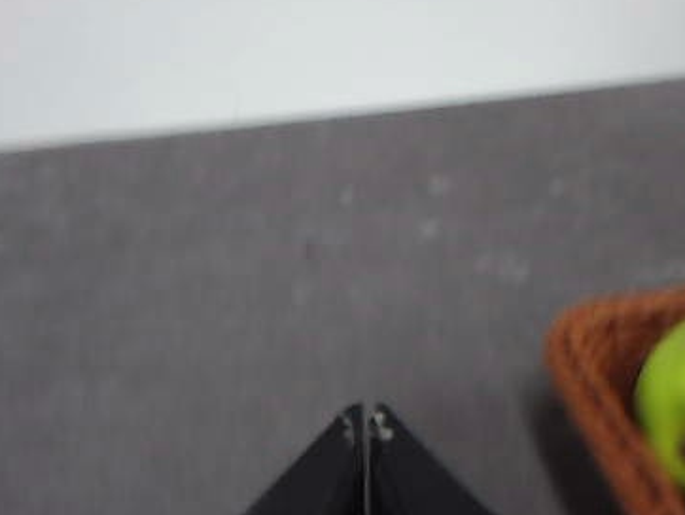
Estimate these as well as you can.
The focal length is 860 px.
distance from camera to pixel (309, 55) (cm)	73
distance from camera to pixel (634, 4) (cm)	74
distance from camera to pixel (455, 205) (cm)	56
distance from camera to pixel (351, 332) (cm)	43
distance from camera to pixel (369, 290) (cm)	47
